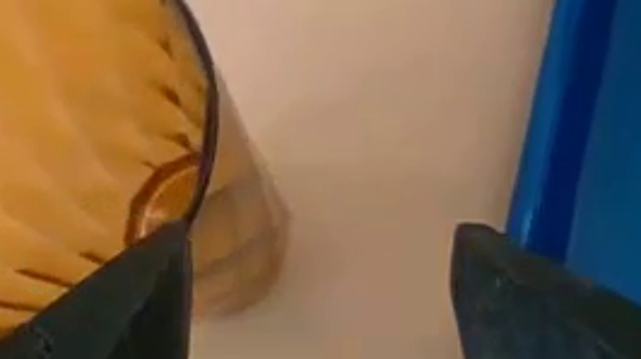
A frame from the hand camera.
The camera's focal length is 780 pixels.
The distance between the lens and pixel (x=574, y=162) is 305 millimeters.
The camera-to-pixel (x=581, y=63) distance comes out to 306 millimeters.
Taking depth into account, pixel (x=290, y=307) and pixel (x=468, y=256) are 221 millimeters apart.
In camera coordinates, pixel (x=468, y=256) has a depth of 101 millimeters.
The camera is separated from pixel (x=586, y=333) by 76 millimeters.
